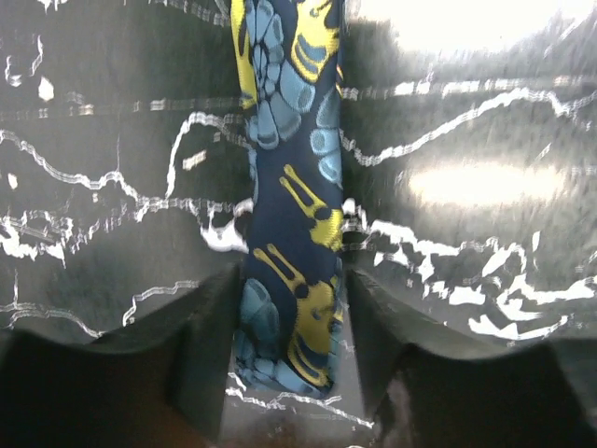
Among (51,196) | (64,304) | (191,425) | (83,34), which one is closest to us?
(191,425)

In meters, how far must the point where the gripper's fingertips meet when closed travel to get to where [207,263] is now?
0.045

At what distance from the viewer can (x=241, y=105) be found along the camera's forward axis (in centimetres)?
13.7

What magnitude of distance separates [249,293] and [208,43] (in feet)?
0.295

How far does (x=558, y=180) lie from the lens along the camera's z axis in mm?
133

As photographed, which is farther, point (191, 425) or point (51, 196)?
point (51, 196)

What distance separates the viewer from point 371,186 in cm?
14.3

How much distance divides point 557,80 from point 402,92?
0.050m

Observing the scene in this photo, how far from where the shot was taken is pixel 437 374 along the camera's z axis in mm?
52

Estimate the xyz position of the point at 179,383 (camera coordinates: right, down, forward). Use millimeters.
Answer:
(-24, 31, 73)

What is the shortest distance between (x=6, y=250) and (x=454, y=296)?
0.715ft

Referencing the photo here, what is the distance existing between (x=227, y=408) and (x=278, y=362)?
0.360ft

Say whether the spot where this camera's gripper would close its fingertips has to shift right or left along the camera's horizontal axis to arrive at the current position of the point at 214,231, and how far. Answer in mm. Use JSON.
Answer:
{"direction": "left", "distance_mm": 36}

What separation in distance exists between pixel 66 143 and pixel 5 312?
0.115 meters

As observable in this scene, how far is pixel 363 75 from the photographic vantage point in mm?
127

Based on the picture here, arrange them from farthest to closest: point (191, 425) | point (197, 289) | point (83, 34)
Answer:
point (83, 34) → point (197, 289) → point (191, 425)

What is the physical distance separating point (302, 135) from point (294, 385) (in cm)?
8.3

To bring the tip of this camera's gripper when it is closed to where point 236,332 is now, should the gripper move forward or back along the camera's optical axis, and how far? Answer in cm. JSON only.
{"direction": "back", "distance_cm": 2.2}

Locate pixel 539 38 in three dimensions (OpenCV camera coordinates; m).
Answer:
(0.077, -0.061, 0.116)

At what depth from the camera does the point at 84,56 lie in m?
0.137

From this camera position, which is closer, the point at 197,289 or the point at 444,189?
the point at 197,289

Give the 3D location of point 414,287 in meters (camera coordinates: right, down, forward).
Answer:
(0.050, 0.027, 0.159)

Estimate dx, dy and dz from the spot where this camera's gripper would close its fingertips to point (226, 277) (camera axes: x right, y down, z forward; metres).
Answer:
(-0.023, -0.002, -0.025)

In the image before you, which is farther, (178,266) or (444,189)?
(178,266)

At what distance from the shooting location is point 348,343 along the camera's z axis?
0.581ft

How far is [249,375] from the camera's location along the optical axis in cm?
12.8

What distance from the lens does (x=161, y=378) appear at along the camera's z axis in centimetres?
6.3
